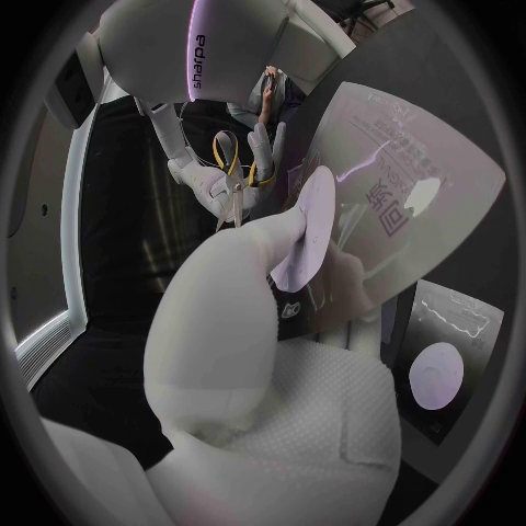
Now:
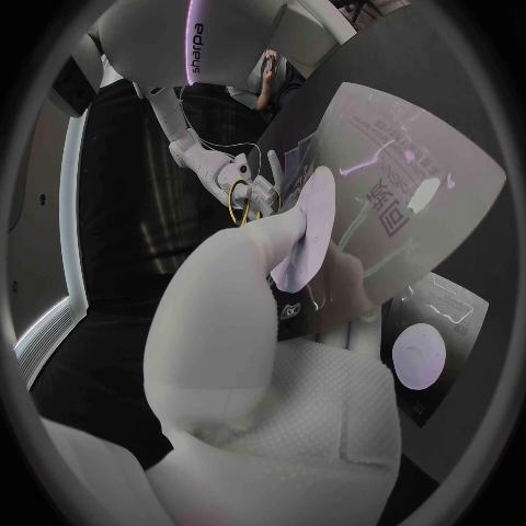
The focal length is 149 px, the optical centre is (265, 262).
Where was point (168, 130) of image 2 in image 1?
[167, 149]
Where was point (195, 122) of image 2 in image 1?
[196, 142]
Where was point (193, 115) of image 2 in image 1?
[194, 135]
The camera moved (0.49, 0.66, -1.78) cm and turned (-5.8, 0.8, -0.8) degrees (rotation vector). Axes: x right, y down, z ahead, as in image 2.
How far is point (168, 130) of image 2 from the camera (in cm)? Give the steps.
Match in image 1: (167, 149)
Lens distortion: too large to triangulate
Depth by eye ≈ 33.1 cm
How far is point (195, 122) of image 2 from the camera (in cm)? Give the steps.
Match in image 1: (196, 142)
Lens distortion: too large to triangulate
Depth by eye ≈ 83.0 cm
